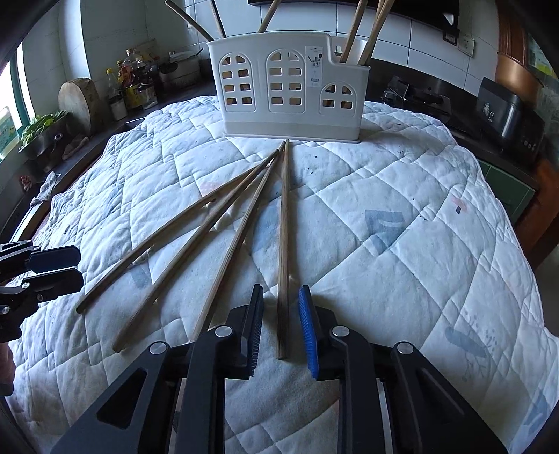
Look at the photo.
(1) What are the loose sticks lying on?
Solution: The loose sticks are lying on a white quilted cloth.
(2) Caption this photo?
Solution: A robot gripper reaches over a quilted white cloth in a kitchen.
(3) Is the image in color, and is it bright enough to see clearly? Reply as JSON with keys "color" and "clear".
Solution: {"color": true, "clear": true}
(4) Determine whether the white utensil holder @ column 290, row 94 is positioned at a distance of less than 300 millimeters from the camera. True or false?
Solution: true
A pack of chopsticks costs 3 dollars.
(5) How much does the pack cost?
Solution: The pack costs 3 dollars.
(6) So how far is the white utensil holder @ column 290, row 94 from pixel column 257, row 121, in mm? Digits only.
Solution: 57
